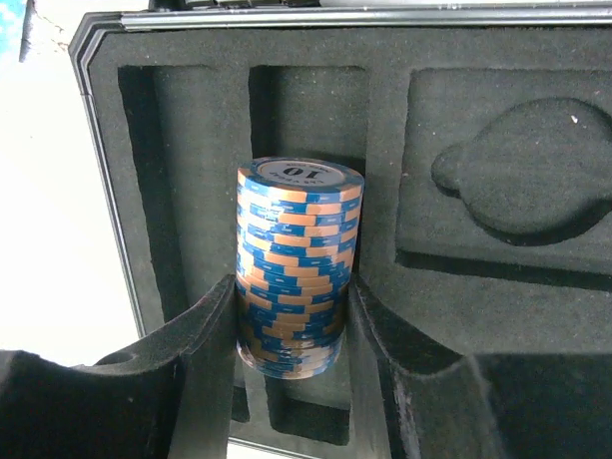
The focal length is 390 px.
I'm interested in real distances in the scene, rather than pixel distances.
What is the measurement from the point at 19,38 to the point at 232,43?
139mm

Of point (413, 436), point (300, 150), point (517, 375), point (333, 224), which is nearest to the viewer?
point (517, 375)

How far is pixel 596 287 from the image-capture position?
0.420ft

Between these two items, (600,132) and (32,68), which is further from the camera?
(32,68)

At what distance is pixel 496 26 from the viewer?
4.19 inches

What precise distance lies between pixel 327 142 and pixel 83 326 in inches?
9.79

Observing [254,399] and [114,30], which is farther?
[254,399]

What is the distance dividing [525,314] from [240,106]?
124 millimetres

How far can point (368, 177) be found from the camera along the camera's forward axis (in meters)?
0.132

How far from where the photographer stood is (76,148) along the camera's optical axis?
0.225m

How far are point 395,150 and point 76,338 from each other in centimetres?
29.1

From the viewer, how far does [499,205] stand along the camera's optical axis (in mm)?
144

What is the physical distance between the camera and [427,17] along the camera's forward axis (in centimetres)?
10.9

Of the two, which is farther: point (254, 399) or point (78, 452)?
point (254, 399)

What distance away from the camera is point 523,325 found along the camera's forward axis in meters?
0.139

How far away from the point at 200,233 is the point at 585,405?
173mm

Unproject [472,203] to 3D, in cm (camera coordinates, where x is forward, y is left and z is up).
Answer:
(14.6, -6.3, 1.0)

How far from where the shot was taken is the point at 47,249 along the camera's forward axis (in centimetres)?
26.7

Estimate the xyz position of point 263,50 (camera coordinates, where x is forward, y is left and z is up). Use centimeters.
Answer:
(12.5, 1.4, 5.7)

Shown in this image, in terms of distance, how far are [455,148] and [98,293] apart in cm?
25.0

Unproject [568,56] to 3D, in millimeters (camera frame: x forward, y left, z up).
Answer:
(104, -71, 47)

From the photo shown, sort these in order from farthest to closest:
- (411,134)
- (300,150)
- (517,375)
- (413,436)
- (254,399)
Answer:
(254,399) > (300,150) > (411,134) > (413,436) > (517,375)

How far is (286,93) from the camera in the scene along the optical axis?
0.147m
